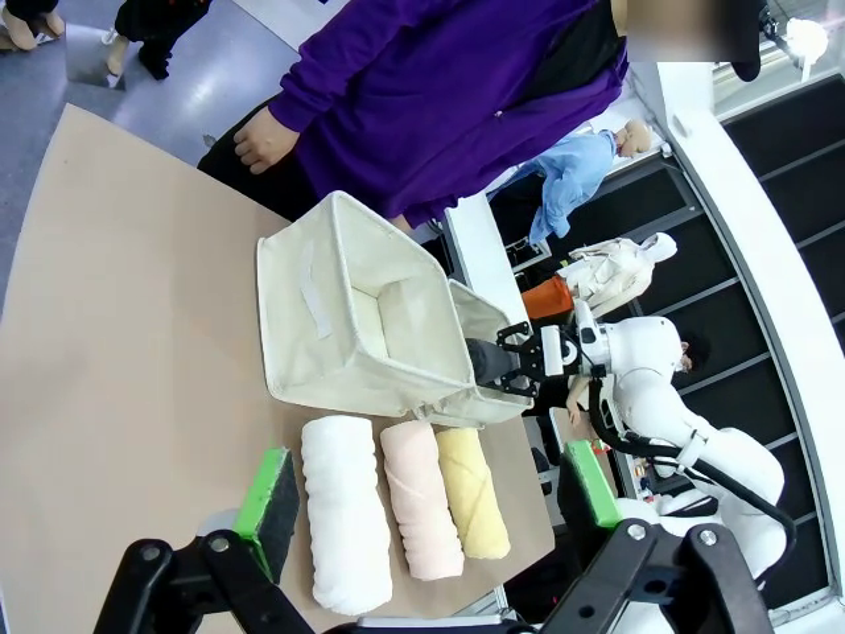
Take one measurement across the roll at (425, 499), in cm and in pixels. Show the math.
True size: about 7.2 cm
Endpoints: (393, 508), (446, 495)
Size in the image = sqrt((446 - 393)^2 + (508 - 495)^2) = 55 px
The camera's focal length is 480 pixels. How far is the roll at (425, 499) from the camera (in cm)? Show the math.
Depth = focal length * true size / size in the image = 480 * 7.2 / 55 = 62.8 cm
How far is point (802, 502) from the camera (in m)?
2.98
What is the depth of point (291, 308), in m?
0.54
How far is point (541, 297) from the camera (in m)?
3.15
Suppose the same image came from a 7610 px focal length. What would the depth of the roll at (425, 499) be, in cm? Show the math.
Depth = focal length * true size / size in the image = 7610 * 7.2 / 55 = 996.2 cm
